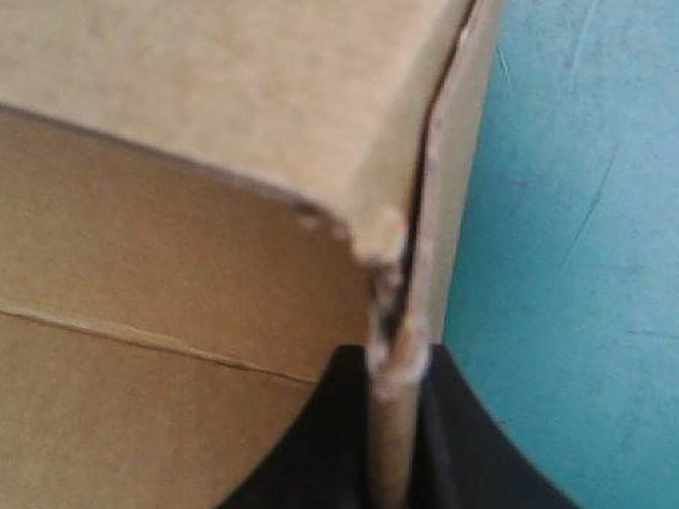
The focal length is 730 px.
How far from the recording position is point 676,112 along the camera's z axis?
0.227 m

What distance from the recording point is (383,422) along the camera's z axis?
0.093 metres

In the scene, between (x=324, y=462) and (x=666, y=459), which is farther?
(x=666, y=459)

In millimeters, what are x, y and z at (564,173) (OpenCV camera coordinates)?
(75, -27, 237)

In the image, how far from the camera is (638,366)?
0.794ft

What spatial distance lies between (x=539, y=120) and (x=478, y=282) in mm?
58

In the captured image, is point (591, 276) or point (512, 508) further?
point (591, 276)

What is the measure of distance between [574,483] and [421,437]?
183mm

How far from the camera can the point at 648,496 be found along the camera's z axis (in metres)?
0.248

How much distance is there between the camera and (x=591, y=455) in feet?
0.820

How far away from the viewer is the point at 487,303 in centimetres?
24.9

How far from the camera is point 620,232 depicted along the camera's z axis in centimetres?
23.7

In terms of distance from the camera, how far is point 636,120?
23.0cm

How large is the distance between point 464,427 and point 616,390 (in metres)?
0.173

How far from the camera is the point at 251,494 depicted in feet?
0.261

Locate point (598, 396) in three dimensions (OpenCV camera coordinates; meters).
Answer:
(0.087, 0.048, 0.246)

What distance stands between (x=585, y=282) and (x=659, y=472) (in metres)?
0.069

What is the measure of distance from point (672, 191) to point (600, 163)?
24mm

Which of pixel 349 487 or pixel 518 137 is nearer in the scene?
pixel 349 487

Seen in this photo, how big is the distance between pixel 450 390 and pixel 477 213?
150 millimetres

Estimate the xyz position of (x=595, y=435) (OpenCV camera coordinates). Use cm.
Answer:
(8.7, 6.1, 24.9)
